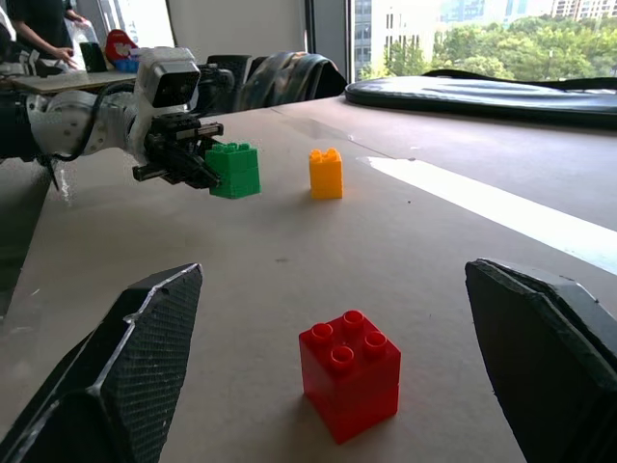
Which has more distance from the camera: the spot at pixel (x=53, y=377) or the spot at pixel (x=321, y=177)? spot at pixel (x=321, y=177)
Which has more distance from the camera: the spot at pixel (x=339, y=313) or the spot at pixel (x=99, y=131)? spot at pixel (x=99, y=131)
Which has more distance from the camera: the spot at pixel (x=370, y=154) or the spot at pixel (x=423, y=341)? spot at pixel (x=370, y=154)
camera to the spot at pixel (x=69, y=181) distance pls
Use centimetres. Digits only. 47.9
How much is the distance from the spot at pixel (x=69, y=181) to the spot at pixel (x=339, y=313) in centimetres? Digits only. 42.0
